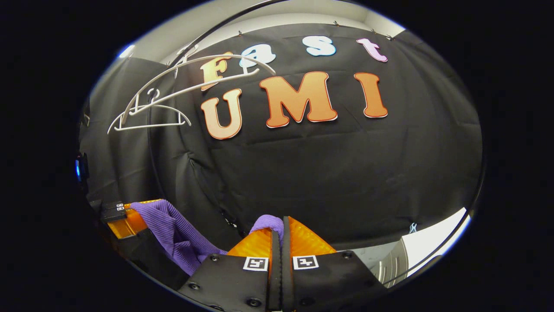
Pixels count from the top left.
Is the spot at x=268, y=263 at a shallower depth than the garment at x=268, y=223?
Yes.

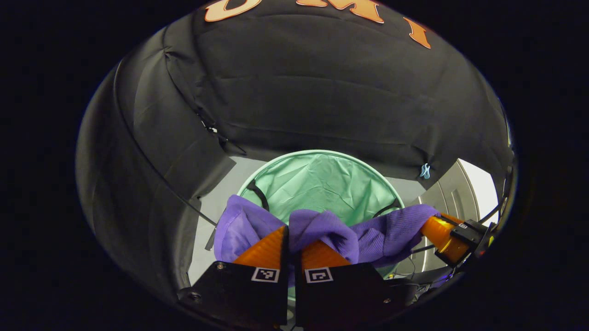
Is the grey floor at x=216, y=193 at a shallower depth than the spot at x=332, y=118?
No.

